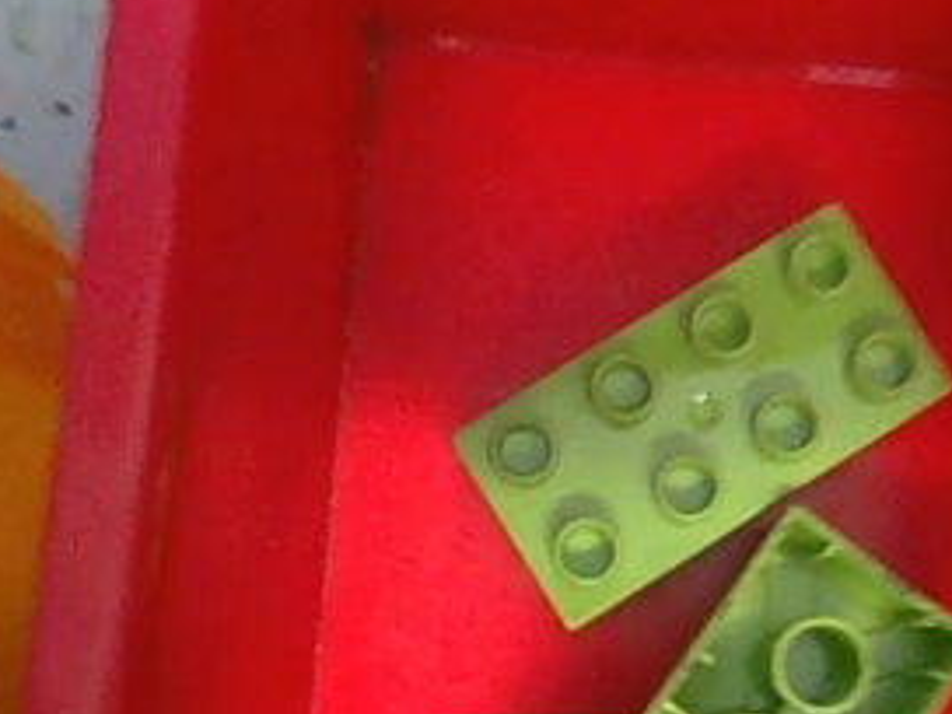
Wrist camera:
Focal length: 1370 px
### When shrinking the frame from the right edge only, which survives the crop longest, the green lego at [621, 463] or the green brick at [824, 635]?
the green lego

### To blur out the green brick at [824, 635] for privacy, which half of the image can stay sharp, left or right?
left

